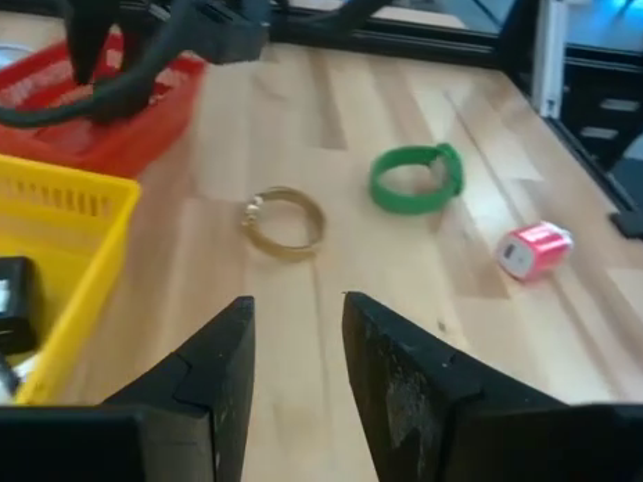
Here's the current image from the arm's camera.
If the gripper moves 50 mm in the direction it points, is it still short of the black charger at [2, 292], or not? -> yes
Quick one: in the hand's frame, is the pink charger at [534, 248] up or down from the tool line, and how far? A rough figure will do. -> 50 mm down
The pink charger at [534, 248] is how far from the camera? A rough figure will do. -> 289 mm
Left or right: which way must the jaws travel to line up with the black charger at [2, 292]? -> left
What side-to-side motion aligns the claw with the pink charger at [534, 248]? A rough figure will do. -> 166 mm to the right
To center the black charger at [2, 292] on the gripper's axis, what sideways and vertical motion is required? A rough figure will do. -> 133 mm to the left, then 41 mm down
